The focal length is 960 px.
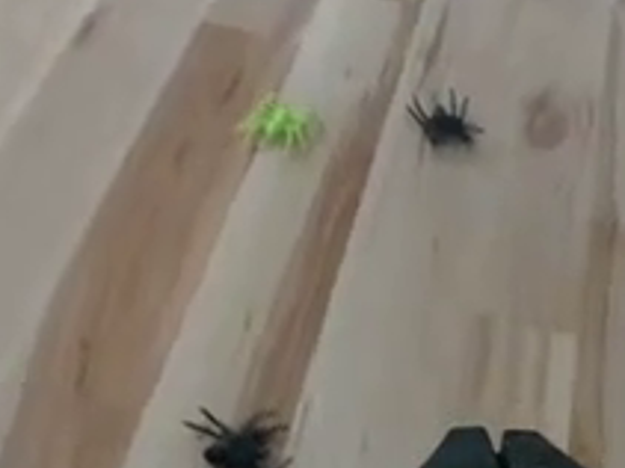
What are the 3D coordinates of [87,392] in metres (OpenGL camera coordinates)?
(-0.069, -0.049, -0.303)

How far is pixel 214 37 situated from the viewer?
1.380 ft

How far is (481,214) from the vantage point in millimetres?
368

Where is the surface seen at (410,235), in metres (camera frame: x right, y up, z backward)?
(0.037, -0.001, -0.357)

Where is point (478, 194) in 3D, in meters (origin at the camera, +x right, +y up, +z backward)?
(0.066, 0.016, -0.375)

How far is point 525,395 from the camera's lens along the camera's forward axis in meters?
0.316

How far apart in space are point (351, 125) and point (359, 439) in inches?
5.64

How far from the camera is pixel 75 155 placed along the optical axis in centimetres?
36.8

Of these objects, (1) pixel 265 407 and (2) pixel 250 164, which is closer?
(1) pixel 265 407

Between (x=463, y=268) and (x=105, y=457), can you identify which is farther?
(x=463, y=268)

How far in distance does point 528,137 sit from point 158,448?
8.04 inches

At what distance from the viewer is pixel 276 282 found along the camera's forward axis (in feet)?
1.108

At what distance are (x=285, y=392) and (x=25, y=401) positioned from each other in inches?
3.11

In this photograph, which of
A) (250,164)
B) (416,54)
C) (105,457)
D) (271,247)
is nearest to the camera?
(105,457)

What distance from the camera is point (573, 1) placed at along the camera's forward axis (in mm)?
468

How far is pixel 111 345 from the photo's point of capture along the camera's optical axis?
1.034 feet

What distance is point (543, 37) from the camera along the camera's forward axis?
44.8cm

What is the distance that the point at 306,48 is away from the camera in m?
0.423

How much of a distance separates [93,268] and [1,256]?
0.030 metres

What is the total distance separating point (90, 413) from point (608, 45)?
0.294m

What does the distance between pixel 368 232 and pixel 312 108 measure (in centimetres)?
6.8

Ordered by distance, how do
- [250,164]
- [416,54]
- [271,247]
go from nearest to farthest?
1. [271,247]
2. [250,164]
3. [416,54]
